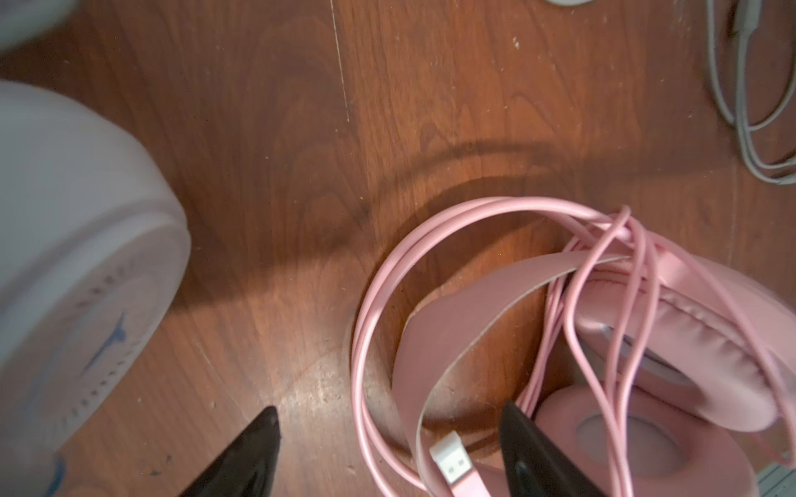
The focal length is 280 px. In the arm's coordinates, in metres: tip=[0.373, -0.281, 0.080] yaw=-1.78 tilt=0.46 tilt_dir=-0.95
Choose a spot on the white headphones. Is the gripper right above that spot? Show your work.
White headphones: pixel (64, 259)
Where the gripper would land: (358, 357)
Error right in the picture: about -0.070 m
Error up in the picture: about 0.056 m
Picture right, in the arm's axes = (cos(yaw), sin(yaw)) = (cos(-1.78), sin(-1.78)) = (-0.208, -0.978)
Picture up, in the arm's axes = (-sin(yaw), cos(yaw)) = (0.978, -0.208)
Move = error right * picture right + error up * picture up = -0.070 * (-0.208, -0.978) + 0.056 * (0.978, -0.208) = (0.069, 0.057) m
Target = tip + move = (0.373, -0.281) + (0.069, 0.057) = (0.442, -0.224) m
Length of the move = sqrt(0.069^2 + 0.057^2) = 0.089 m
Lined up (within 0.02 m)? 0.089 >= 0.02, so no
